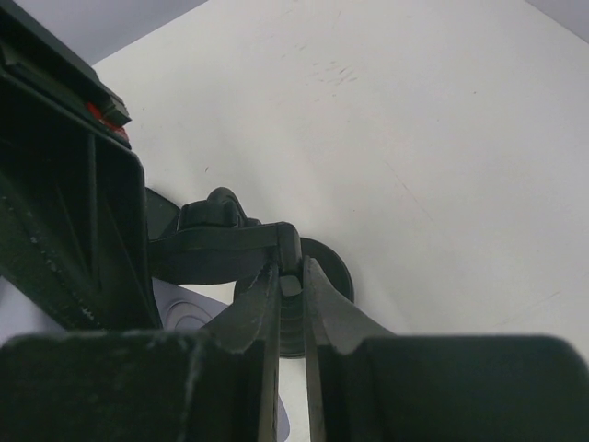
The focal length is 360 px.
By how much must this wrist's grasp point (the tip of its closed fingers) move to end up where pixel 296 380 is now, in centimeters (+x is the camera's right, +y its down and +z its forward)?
(0.2, 11.7, 16.2)

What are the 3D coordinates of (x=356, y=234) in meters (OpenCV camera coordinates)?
(0.060, 0.008, 0.354)

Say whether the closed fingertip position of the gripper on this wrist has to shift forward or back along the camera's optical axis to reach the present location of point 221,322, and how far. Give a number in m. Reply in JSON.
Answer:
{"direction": "back", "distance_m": 0.064}

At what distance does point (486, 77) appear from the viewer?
1.295ft

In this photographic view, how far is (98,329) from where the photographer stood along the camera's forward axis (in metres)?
0.097

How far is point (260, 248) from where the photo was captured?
0.145 metres

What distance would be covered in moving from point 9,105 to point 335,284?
271mm

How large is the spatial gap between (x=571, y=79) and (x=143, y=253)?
45.1 cm

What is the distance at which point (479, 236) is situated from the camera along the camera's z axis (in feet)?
1.077

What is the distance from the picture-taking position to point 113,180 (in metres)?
0.128

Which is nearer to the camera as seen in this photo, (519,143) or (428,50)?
(519,143)

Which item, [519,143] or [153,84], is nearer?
[519,143]

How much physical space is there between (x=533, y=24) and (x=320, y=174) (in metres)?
0.304

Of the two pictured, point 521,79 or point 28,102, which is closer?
point 28,102

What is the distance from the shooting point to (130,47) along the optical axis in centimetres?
55.5

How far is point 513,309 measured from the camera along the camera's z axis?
11.75 inches

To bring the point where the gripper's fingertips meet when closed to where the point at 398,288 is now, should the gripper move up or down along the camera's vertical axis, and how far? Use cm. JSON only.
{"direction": "down", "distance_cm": 3.9}

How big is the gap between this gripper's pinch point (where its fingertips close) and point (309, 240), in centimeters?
20.0

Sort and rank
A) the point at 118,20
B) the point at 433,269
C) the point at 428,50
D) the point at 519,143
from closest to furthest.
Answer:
the point at 433,269
the point at 519,143
the point at 428,50
the point at 118,20

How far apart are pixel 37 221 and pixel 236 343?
0.059 meters

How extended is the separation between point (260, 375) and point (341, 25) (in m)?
0.505

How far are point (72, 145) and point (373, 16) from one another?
471 millimetres

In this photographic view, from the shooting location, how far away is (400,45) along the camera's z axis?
439mm

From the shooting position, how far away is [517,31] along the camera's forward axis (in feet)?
1.346

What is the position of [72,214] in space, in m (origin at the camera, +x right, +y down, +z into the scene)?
(-0.064, -0.003, 0.102)

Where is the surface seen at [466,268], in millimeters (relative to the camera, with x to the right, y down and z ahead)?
(152, 38, 319)

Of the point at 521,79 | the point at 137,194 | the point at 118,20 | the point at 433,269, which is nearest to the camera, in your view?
the point at 137,194
